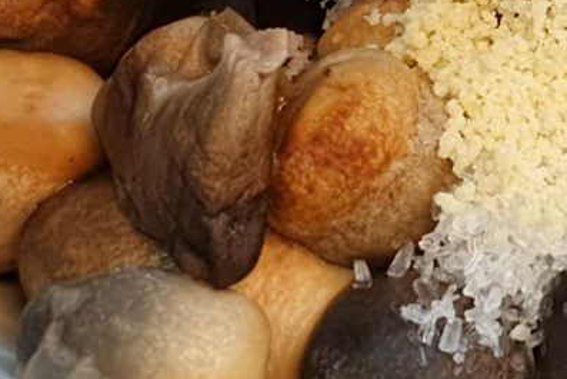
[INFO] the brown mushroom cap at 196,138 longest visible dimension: 32 mm
